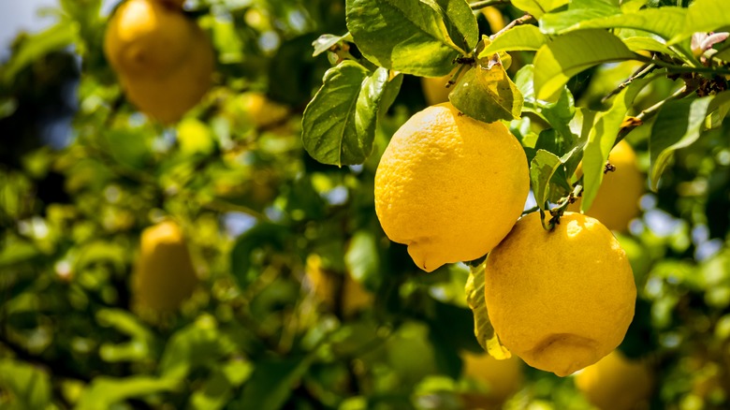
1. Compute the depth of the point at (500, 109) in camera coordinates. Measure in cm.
62.3 cm.
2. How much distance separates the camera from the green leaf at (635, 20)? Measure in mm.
573 mm.
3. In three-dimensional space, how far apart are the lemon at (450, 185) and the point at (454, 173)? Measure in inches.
0.3 in.
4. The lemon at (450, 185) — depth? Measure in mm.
621 mm.
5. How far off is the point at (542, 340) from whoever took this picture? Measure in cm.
62.9 cm.
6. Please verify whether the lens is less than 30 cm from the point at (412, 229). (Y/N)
N.
